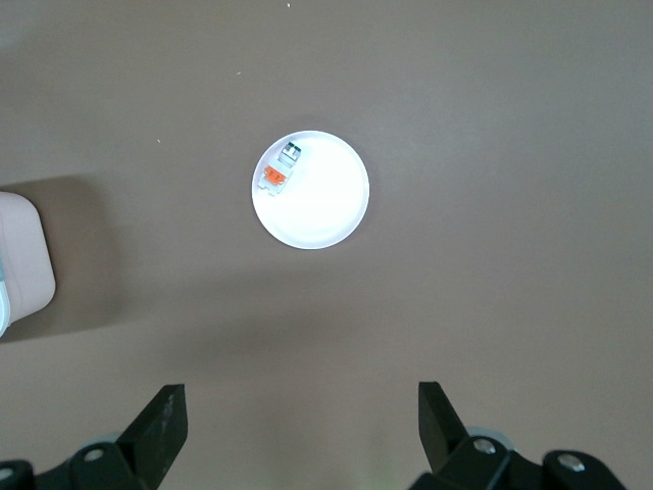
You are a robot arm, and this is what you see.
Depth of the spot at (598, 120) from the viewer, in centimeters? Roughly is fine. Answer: I'd say 62 cm.
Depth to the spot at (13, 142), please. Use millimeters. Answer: Estimated at 636 mm.
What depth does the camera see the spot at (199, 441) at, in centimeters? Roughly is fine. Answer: Estimated at 69 cm.
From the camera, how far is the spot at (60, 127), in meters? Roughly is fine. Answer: The depth is 0.63 m.
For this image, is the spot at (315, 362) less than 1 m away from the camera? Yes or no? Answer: yes
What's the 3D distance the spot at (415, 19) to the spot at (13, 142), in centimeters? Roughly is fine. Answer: They're about 67 cm apart.
